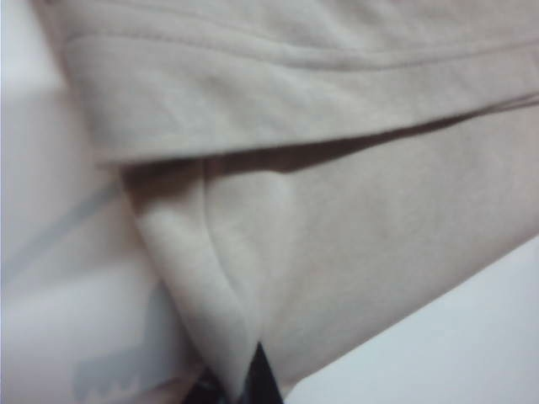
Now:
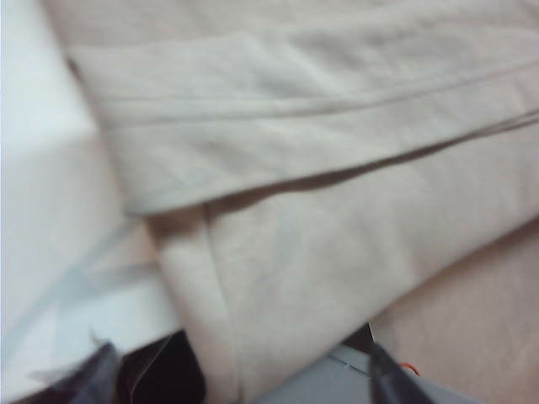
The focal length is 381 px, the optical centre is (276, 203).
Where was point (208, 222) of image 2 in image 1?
moved
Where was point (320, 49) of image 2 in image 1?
out of view
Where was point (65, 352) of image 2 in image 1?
out of view
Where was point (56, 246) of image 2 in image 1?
out of view
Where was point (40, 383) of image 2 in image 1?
out of view
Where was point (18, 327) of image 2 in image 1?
out of view
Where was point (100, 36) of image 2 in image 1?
out of view
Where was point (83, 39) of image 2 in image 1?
out of view
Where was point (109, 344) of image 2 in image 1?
on the gripper
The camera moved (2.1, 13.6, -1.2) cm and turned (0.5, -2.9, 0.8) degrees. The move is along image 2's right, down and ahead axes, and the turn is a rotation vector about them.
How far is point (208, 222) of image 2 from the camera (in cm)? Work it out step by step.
Match in image 1: it moved, so can't triangulate
Depth by eye ≈ 11.5 cm
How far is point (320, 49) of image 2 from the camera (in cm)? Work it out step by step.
Match in image 1: out of view, so can't triangulate
Depth by eye ≈ 13.4 cm
